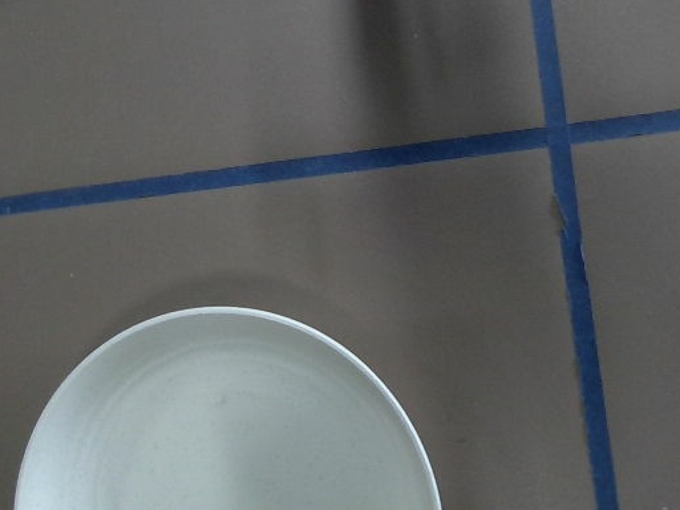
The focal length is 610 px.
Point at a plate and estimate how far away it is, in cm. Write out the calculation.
Location: (214, 421)
Edge pixels: (39, 421), (408, 421)
Span in the image = 408 − 39 = 369 px
True span ≈ 17.7 cm
Distance = focal length × true span ÷ span in the image = 610 × 17.7 ÷ 369 = 29.3 cm
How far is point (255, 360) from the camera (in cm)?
30.2
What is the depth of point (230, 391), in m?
0.31
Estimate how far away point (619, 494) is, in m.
0.28
